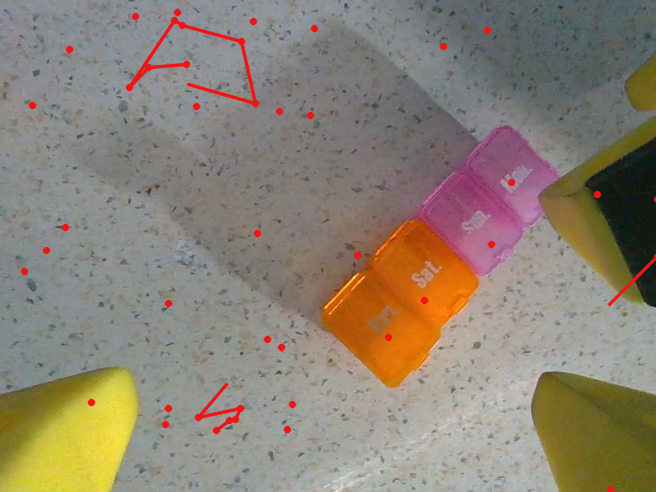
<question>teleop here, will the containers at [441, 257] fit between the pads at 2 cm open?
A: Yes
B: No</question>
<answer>B</answer>
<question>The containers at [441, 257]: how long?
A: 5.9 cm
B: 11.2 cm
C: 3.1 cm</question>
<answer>B</answer>
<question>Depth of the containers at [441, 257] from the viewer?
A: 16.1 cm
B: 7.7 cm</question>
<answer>A</answer>
